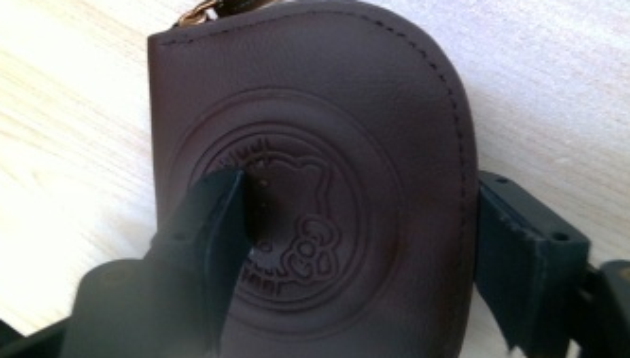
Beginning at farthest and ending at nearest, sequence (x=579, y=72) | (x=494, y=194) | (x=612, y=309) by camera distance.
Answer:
(x=579, y=72) → (x=494, y=194) → (x=612, y=309)

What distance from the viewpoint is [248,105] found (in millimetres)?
99

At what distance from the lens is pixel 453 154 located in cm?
8.9

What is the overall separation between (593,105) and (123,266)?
11.2cm

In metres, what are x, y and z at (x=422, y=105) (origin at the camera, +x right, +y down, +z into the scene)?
(0.023, -0.016, 0.089)

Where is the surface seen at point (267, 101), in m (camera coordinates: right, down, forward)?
(-0.011, -0.019, 0.098)

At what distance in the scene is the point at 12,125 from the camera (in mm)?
154

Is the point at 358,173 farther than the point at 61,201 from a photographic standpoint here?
No

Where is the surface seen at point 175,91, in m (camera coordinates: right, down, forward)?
(-0.036, -0.022, 0.105)

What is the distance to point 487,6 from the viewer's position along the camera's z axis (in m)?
0.104

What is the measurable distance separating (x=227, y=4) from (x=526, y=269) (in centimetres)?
10.1

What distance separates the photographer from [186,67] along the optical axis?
4.04 inches

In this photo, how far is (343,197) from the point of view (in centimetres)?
9.7

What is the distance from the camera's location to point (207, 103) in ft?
0.335

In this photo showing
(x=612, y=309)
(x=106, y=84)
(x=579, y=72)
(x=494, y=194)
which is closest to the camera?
(x=612, y=309)

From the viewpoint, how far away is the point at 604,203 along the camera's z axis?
0.106 m

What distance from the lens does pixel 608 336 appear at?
59 millimetres

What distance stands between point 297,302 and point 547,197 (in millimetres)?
72

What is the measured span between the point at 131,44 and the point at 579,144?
0.448ft

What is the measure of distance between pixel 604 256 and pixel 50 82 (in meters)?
0.185

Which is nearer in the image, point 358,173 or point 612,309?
point 612,309

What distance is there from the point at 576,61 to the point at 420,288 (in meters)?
0.068

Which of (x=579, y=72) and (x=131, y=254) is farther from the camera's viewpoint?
(x=131, y=254)
